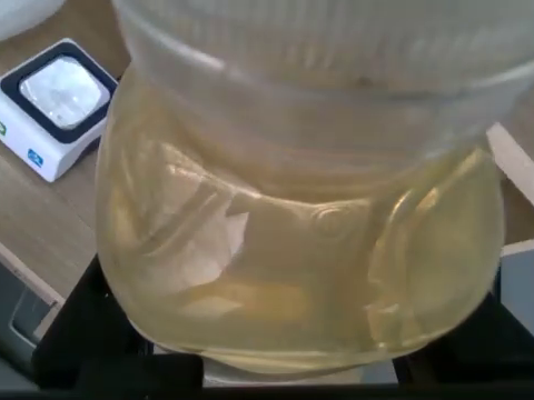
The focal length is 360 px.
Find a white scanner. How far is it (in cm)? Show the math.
Position in the image: (48, 106)
Endpoints: (11, 148), (93, 60)
Size in pixels = sqrt((93 - 11)^2 + (148 - 60)^2) = 120 px
Actual size ≈ 12.1 cm
Depth = focal length * actual size / size in pixels = 360 * 12.1 / 120 = 36.3 cm
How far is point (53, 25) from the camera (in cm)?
44.7
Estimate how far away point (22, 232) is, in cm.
34.6
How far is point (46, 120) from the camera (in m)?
0.337
